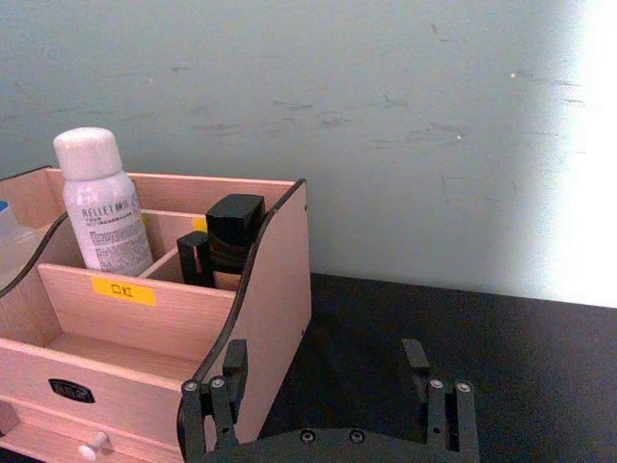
From where this photo was taken, how far away is the point at (172, 130) (cm)? Round it. Answer: Roughly 42 centimeters
What's the distance from my viewpoint to the point at (346, 177) (cm)? Round it. Answer: Roughly 39 centimeters
What's the depth of the point at (221, 338) in this frame (cm)? Round it. Answer: Roughly 20 centimeters
How do the point at (369, 230) and the point at (165, 273) compare, which is closer to the camera? Answer: The point at (165, 273)
Report the point-to-point distance between the point at (461, 297) and the point at (511, 60). Report lengths in cm. Round it. Answer: Roughly 22 centimeters
At what distance from the camera does the point at (511, 60) appear (cm)? Round it. Answer: Roughly 31 centimeters
In the actual world, the point at (369, 230) is how far from the point at (165, 273) (cm)? Round it. Answer: Roughly 22 centimeters
How far back from the lens is the point at (461, 297) (cm)? Round it. Answer: Roughly 38 centimeters
